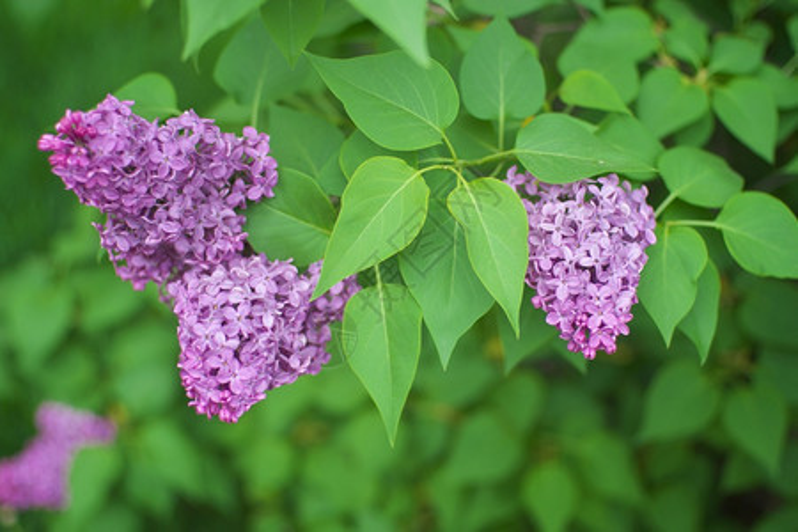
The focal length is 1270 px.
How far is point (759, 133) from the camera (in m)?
0.671
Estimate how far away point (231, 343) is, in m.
0.537
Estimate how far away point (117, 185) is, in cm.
53.9
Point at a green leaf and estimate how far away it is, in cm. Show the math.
Location: (444, 281)
Edges: (431, 201), (447, 364)
Size in the image = √((447 - 431)² + (364 - 201)²) = 164 px
Physical size ≈ 7.0 cm
Distance from the camera = focal length × physical size / size in the image = 1270 × 7.0 / 164 = 54.2 cm
